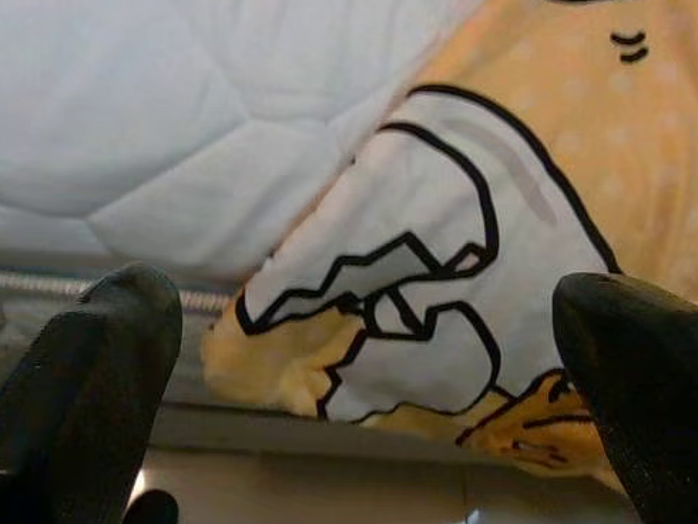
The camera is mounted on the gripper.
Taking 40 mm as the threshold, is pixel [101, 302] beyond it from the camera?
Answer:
yes
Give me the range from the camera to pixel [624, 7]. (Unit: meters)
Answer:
about 0.301 m
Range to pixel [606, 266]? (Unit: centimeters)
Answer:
about 30.3 cm
